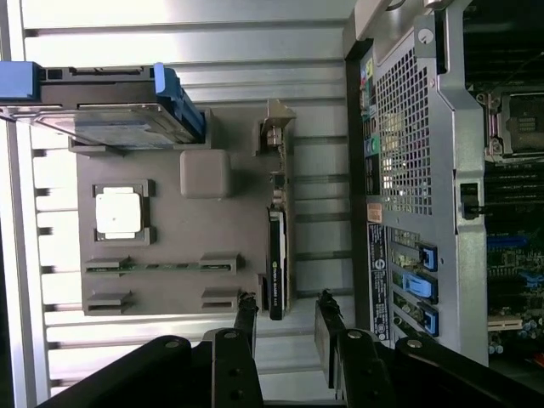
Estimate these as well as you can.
The square processor chip seen at x=120, y=212 is at a depth of 32.0 centimeters.
Out of the plain grey post seen at x=205, y=172 and the slatted metal table seen at x=170, y=51, closest to the camera is the plain grey post.
Measured from the camera, the open computer case seen at x=416, y=170 is 22.3 centimeters away.
Between the gpu seen at x=276, y=256 and the silver hard drive seen at x=111, y=111, the one more in the foreground is the silver hard drive.
The z-distance from the camera to the slim green memory stick seen at x=162, y=267 is 32.4 centimeters.
